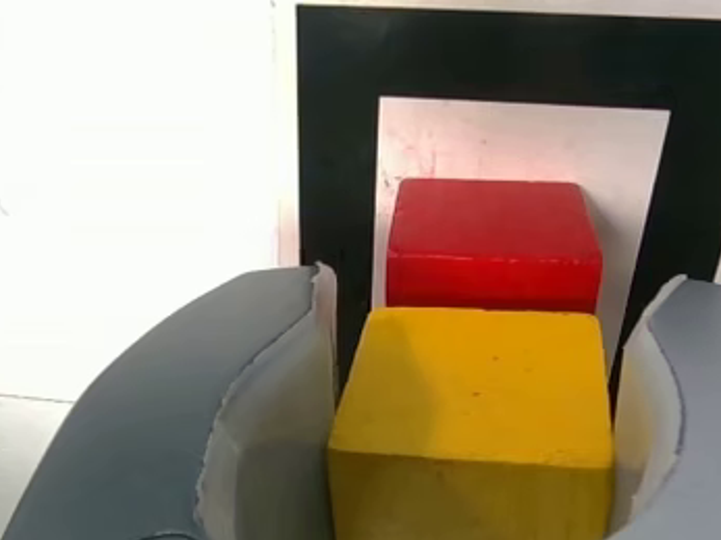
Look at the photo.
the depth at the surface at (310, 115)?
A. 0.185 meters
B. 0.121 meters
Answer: A. 0.185 meters
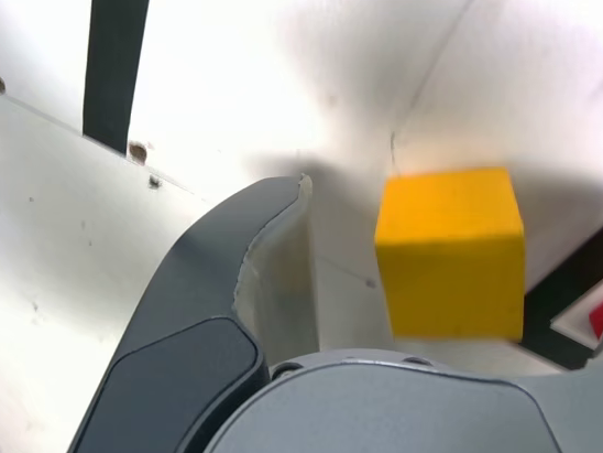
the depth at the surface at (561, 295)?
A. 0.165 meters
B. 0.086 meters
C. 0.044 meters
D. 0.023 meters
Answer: A. 0.165 meters
